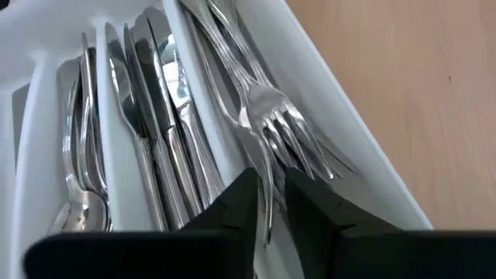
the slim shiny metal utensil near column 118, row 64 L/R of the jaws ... left
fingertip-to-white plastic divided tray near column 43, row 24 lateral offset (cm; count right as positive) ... -17.1
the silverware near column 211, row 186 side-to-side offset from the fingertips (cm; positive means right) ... -3.1
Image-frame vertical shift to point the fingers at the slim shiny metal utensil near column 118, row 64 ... up
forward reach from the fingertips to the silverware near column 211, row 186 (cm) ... 2.1
